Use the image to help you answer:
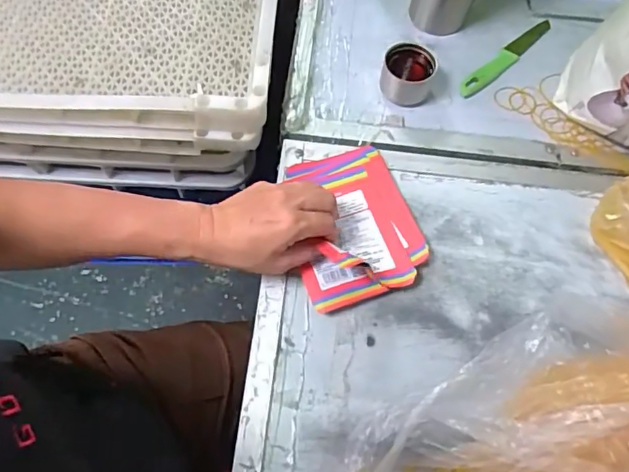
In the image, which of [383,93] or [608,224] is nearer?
[608,224]

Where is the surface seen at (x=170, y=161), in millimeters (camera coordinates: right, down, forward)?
(-194, -100, 677)

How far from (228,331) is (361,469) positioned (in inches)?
10.15

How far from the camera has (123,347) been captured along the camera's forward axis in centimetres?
56.6

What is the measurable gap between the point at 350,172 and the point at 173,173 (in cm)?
29.3

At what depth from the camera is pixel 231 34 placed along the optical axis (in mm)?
625

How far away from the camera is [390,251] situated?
1.783 ft

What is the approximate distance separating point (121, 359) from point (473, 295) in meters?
0.37

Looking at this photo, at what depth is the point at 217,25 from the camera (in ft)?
2.06

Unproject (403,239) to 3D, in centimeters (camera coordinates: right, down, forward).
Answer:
(9.0, 0.2, 54.6)

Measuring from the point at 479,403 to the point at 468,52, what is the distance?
1.381 ft

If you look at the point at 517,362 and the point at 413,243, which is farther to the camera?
the point at 413,243

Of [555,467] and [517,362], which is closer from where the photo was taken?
[555,467]

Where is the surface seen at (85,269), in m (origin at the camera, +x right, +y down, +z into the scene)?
(-0.514, 0.073, 1.148)

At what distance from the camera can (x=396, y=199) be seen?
0.57 metres

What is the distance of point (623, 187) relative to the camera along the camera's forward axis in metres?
0.57

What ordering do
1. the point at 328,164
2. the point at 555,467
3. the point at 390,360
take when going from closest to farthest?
the point at 555,467, the point at 390,360, the point at 328,164

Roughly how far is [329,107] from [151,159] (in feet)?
0.81

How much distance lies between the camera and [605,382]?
0.45 metres

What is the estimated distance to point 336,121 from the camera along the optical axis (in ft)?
2.03

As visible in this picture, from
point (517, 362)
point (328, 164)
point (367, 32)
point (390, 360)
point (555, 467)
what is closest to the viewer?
point (555, 467)

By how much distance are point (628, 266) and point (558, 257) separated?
0.205 ft

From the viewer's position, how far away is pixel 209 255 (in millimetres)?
469
